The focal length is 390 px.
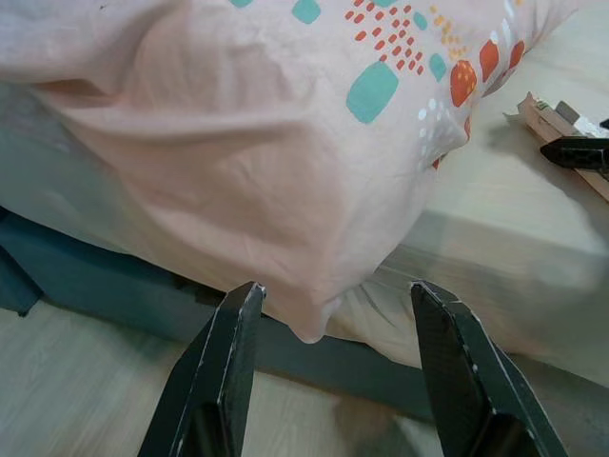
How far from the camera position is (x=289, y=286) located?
239 mm

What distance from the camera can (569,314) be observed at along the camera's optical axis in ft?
1.10

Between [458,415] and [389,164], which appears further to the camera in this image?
[389,164]

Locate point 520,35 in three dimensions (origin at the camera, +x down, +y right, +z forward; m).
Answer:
(-0.175, 0.191, 0.350)

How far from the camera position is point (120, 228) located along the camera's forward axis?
37.1 centimetres

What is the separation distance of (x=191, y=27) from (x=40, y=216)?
1.076 ft

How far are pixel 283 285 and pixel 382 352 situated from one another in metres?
0.23

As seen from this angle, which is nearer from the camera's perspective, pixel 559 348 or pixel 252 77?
pixel 252 77

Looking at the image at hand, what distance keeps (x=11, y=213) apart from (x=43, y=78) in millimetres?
305

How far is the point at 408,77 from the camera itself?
0.23m

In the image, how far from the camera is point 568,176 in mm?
358

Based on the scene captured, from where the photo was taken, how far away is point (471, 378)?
73 millimetres

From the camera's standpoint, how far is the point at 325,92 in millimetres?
213

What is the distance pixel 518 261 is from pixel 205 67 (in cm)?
28.0

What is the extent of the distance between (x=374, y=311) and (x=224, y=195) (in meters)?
0.21

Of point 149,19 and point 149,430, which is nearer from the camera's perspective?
point 149,430

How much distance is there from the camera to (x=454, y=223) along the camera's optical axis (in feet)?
1.04

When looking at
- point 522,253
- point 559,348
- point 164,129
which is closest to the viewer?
point 164,129

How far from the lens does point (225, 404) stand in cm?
6.8

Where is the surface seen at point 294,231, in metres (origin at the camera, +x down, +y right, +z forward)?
(0.002, -0.010, 0.227)

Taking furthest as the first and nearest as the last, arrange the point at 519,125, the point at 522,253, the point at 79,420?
the point at 79,420 → the point at 519,125 → the point at 522,253

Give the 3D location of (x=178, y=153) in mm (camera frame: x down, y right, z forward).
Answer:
(-46, -83, 242)

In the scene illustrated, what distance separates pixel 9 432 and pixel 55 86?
0.54m
